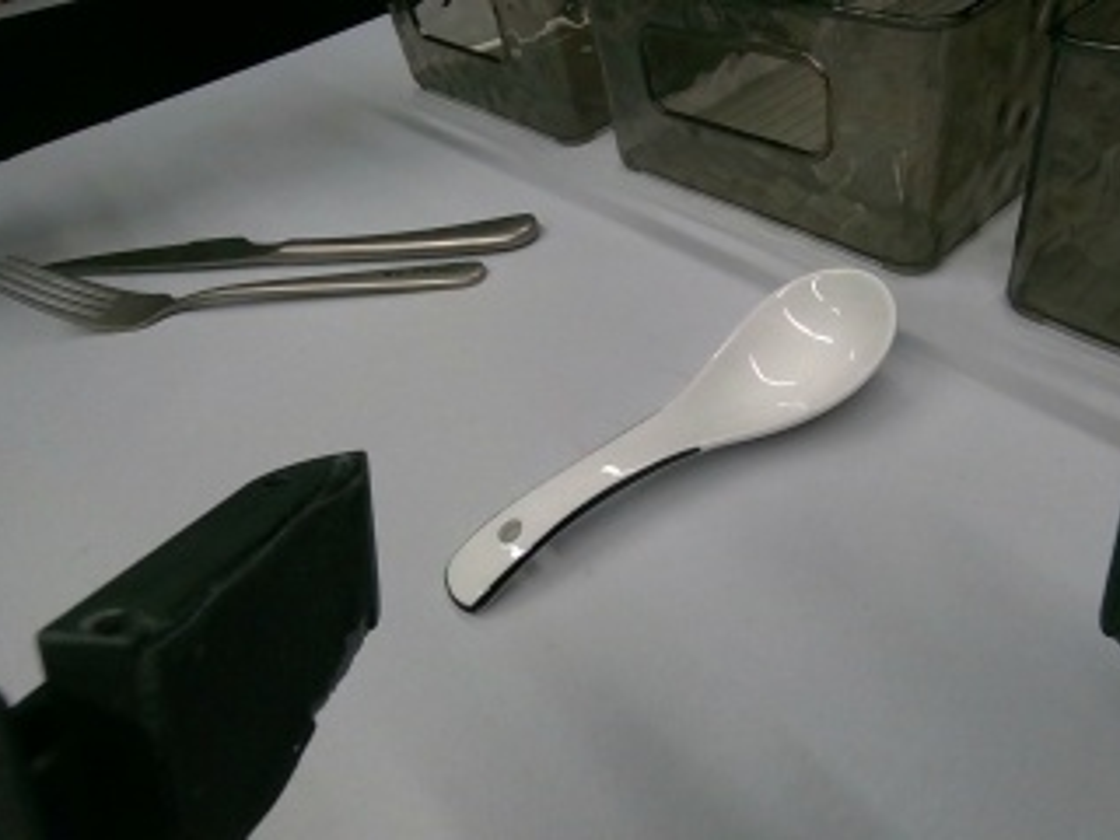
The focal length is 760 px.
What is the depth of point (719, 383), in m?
0.208
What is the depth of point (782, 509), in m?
0.184
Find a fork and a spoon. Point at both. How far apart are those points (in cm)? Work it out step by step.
Fork: pixel (103, 306), depth ≈ 30.1 cm
Spoon: pixel (803, 351), depth ≈ 20.9 cm
Offset across the image ≈ 26.3 cm
Depth offset = 30.1 − 20.9 = 9.2 cm
Total distance = √(offset across the image² + depth offset²) = √(26.3² + 9.2²) = 27.9 cm
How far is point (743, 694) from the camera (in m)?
0.153
